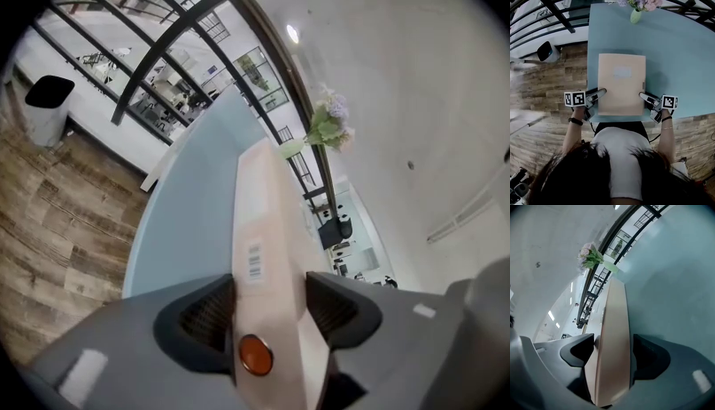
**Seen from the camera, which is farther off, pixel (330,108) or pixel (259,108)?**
pixel (259,108)

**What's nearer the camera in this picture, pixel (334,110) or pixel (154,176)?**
pixel (334,110)

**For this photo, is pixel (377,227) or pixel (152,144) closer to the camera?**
pixel (152,144)

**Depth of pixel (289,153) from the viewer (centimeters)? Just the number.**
45.1

